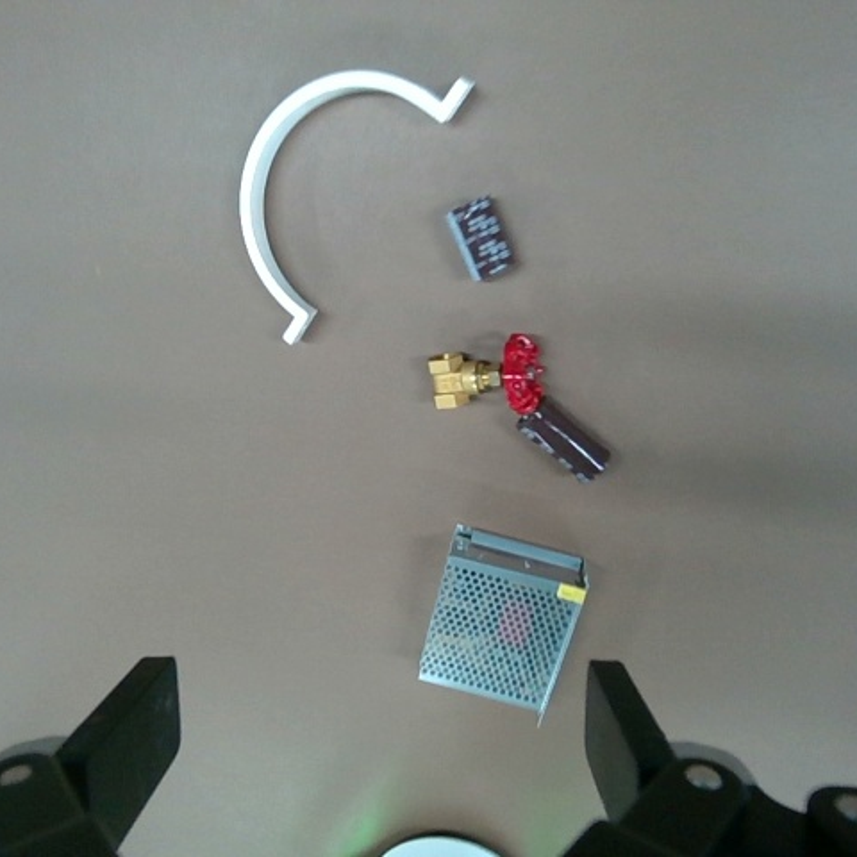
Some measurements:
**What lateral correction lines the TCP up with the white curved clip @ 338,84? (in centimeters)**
Left: 4 cm.

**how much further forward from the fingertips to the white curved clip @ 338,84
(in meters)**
0.28 m.

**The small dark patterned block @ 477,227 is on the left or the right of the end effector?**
Right.

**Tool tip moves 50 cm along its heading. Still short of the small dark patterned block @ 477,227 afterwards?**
No.

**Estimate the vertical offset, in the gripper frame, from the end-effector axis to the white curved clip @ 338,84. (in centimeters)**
Up: 25 cm.

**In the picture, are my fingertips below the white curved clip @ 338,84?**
Yes.

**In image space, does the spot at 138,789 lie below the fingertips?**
Yes.

